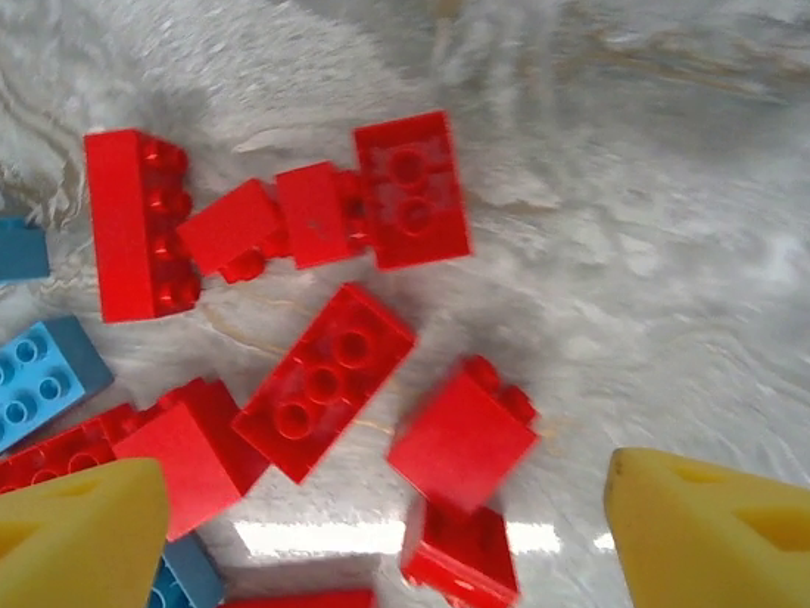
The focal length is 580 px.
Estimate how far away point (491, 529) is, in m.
0.194
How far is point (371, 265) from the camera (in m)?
0.212
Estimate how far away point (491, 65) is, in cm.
20.5
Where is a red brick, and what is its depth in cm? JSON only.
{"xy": [466, 436], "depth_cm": 17.8}
